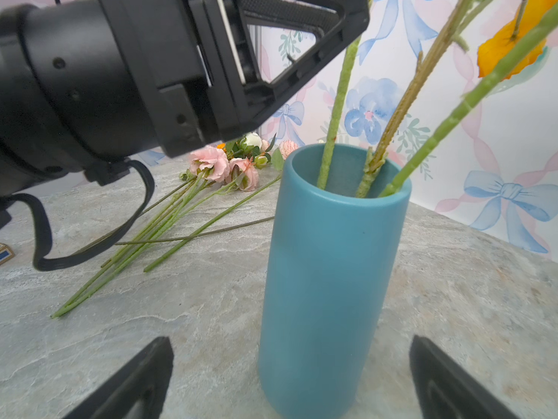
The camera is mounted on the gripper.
### what is distance of pixel [223, 15] to the camera
Report lengths in inches. Number only.
3.5

### pixel [64, 118] or pixel [295, 174] nearer to camera
pixel [64, 118]

### What's the length of the vector from pixel [64, 118] to pixel [223, 15] in inches? Number only.
2.6

### How far away from the viewer does pixel [55, 63] sit in inches? Number only.
3.5

### Quick one: pixel [460, 220] nearer the lens than pixel [395, 180]? Yes or no?
No.

### Depth estimate for pixel [29, 54], please. Report lengths in inches. Number only.
3.4

